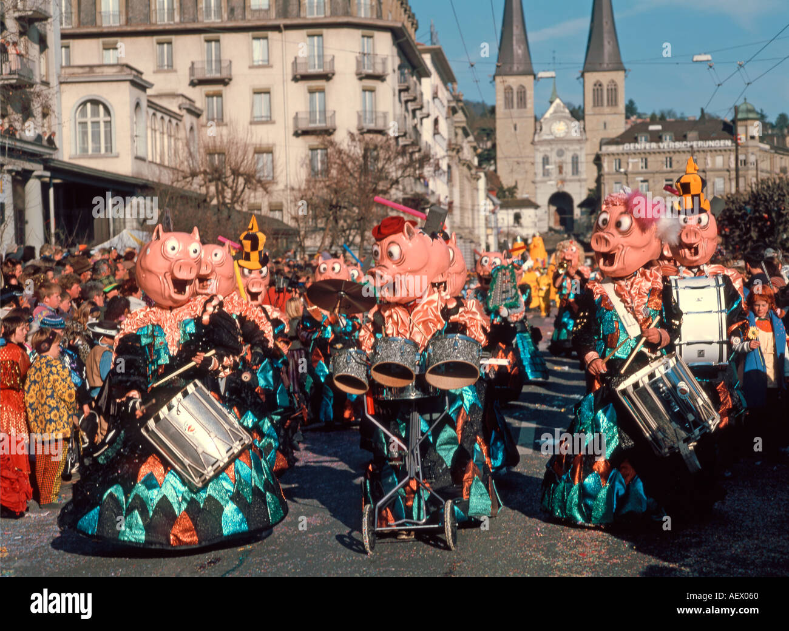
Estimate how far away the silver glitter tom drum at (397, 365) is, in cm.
602.3
